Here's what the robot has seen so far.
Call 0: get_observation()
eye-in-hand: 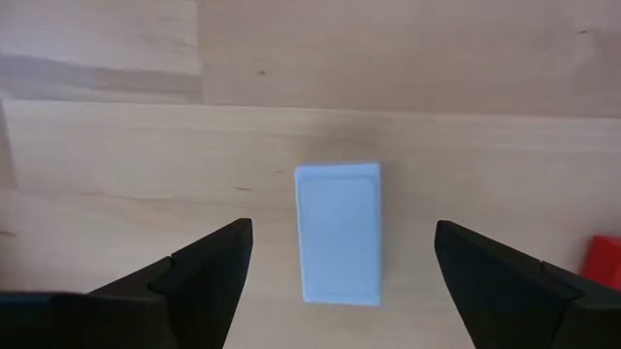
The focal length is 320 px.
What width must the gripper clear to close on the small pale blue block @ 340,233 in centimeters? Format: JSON {"result_cm": 3.6}
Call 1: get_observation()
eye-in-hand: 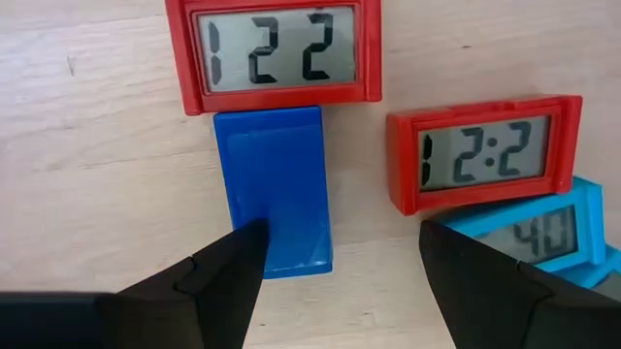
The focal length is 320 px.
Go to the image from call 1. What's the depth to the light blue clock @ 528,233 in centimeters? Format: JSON {"result_cm": 11.3}
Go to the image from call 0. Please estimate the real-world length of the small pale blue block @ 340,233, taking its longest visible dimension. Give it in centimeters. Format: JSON {"result_cm": 6.3}
